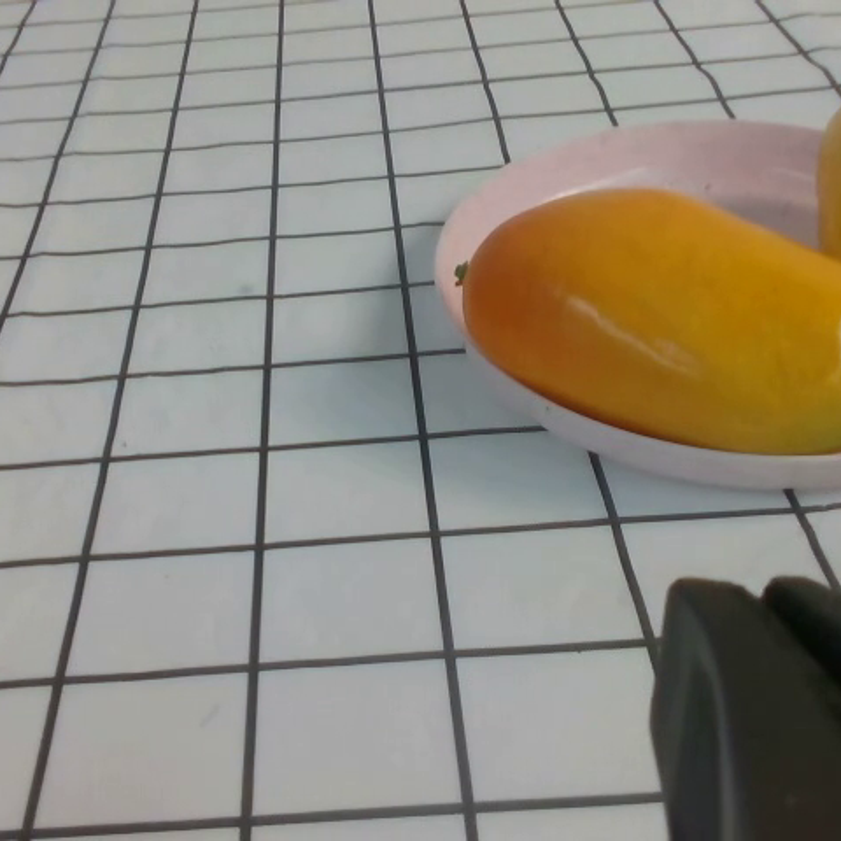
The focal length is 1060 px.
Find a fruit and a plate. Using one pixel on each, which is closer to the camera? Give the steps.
Fruit: pixel (650, 310), depth ≈ 27.4 cm
Plate: pixel (749, 167), depth ≈ 38.2 cm
Comparison: 27.4 < 38.2
Closer: fruit
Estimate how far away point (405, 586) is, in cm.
27.0
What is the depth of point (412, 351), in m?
0.339
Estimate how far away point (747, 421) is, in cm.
26.3
